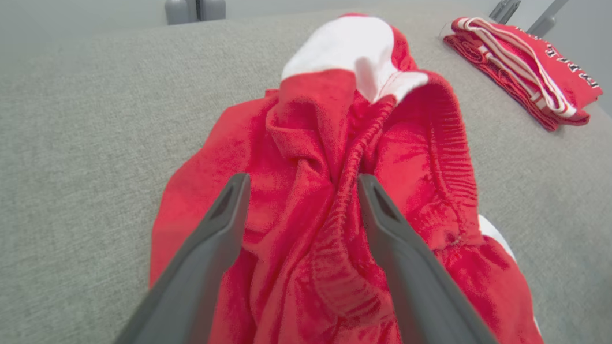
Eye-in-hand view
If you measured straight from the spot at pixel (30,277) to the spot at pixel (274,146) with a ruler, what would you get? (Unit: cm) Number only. 13
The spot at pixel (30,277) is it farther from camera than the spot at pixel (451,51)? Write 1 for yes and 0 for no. 0
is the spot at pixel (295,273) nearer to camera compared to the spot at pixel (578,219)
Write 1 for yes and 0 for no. 1
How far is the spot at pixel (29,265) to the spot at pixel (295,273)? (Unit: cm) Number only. 14
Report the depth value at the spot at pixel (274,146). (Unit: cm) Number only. 13
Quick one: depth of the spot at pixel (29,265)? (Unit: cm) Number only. 13
